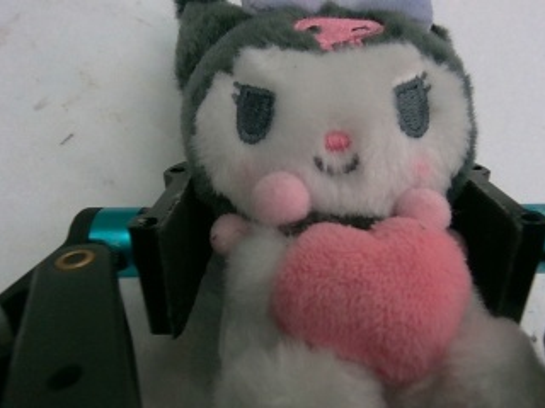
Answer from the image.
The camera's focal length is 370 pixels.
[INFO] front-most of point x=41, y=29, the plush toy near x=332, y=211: the plush toy near x=332, y=211
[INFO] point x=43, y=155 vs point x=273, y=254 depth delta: 2 inches
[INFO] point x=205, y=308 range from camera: 4 inches
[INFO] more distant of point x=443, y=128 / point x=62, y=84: point x=62, y=84
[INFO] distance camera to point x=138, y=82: 5 inches
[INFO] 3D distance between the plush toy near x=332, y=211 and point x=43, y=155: 3 inches
